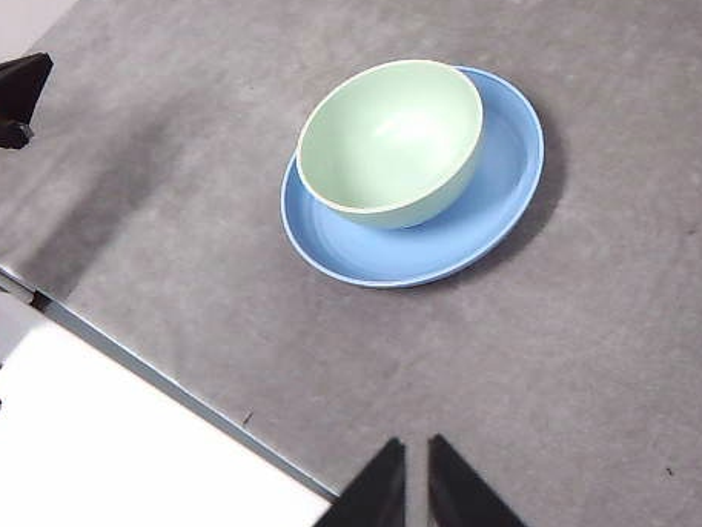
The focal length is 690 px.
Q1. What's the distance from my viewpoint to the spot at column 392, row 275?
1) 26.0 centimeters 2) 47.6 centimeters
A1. 2

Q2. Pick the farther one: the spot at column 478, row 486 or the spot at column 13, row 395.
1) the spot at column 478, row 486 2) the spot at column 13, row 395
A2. 2

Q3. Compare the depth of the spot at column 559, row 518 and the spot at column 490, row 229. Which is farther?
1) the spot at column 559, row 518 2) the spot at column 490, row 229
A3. 2

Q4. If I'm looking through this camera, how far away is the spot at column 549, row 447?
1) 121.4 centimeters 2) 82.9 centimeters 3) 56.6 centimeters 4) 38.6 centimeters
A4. 4

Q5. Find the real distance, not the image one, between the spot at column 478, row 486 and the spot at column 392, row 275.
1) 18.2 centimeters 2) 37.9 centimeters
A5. 2

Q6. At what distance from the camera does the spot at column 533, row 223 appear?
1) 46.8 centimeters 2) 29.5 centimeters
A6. 1

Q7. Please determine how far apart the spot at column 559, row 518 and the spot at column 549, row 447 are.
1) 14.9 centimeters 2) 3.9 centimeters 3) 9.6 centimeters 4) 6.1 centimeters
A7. 2

